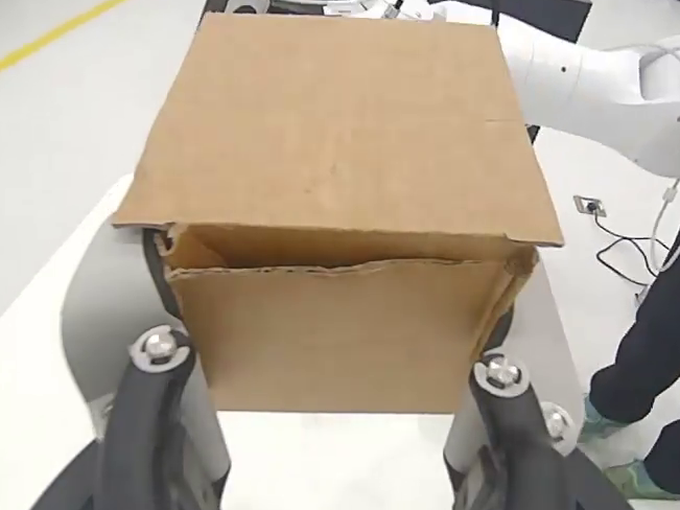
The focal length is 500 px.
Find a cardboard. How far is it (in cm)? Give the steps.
Pixel: (344, 184)
Edges: (119, 208), (557, 222)
Span in pixels = √((557 − 119)² + (222 − 208)²) = 438 px
True span ≈ 8.4 cm
Depth = focal length × true span ÷ span in pixels = 500 × 8.4 ÷ 438 = 9.6 cm
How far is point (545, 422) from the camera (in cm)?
8.3
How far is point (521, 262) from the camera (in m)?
0.098
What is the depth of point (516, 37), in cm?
44.7
